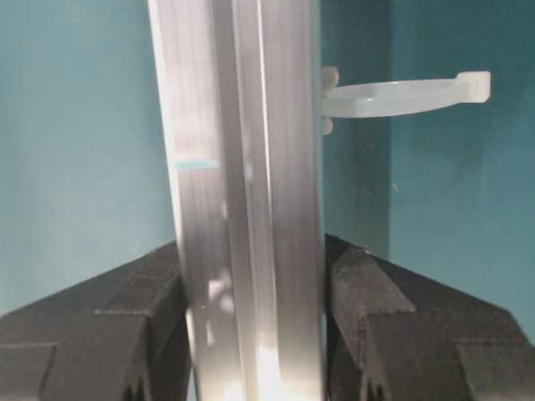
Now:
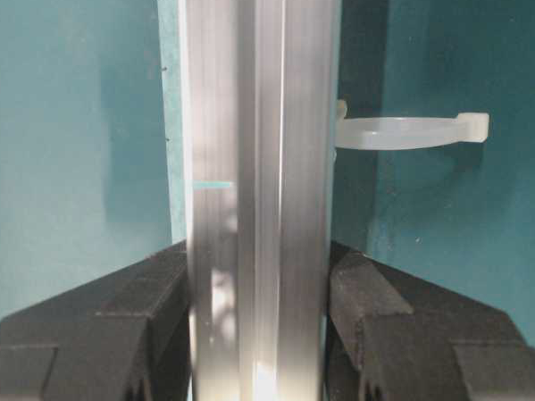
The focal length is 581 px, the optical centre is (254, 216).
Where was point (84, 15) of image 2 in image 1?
out of view
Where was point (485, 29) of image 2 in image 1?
out of view
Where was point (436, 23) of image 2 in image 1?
out of view
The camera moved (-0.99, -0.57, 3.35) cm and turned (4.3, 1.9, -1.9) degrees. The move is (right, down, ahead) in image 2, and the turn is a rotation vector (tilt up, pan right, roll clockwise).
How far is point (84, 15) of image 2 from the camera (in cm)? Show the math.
Same point in image 1: out of view, so can't triangulate
Depth by eye ≈ 15.2 cm
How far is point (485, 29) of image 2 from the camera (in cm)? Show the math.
Same point in image 1: out of view, so can't triangulate
Depth by eye ≈ 15.7 cm
